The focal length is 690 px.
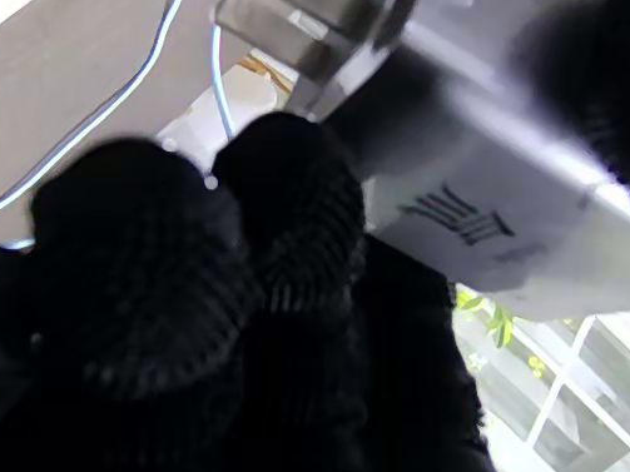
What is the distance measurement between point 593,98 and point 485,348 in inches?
27.01

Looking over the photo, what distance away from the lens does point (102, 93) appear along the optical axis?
0.387 metres

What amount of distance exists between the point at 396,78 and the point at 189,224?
1.39 inches

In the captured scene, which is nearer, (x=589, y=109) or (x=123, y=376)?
(x=123, y=376)

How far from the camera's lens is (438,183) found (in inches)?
3.84

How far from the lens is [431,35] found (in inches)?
3.30

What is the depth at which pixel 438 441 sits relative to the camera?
0.115 metres

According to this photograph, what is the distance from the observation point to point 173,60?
48.2 cm

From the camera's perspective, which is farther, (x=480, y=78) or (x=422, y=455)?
(x=422, y=455)

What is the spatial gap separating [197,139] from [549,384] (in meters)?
0.448

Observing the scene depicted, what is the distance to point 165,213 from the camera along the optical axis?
0.210 ft

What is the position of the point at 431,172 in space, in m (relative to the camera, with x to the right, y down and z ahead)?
(0.015, -0.009, 0.096)

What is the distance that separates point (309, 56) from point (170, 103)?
504 millimetres

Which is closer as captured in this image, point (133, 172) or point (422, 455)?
point (133, 172)

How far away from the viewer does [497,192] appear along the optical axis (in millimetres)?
95

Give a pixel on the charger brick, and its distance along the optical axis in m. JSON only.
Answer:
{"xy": [479, 170], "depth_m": 0.093}

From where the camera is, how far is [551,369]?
2.549 ft

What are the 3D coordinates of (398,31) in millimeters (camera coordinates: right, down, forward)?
(10, -25, 84)
